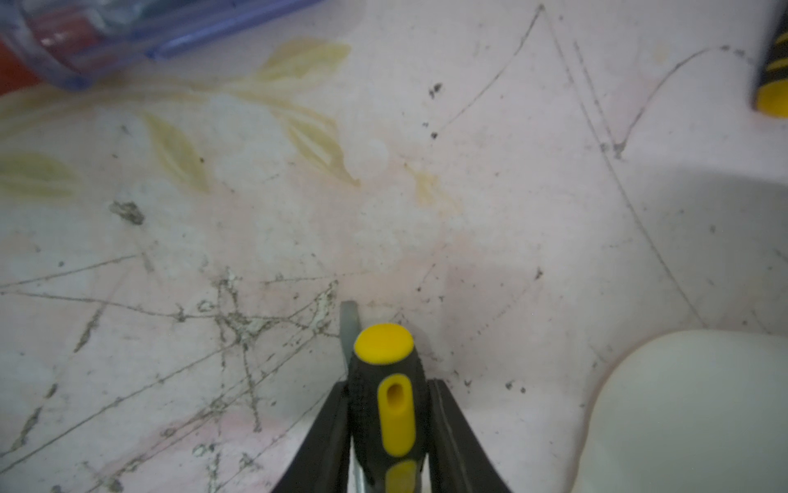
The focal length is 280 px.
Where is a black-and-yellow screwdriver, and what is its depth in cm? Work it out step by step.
Location: (384, 353)
Edges: (349, 408), (428, 408)
Apparent size = 428 - 349 = 79 px
Real size ≈ 2.3 cm
Distance from the camera = focal length * real size / apparent size = 280 * 2.3 / 79 = 8.2 cm
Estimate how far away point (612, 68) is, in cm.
9.8
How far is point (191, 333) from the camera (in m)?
0.094
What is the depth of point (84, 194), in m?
0.085
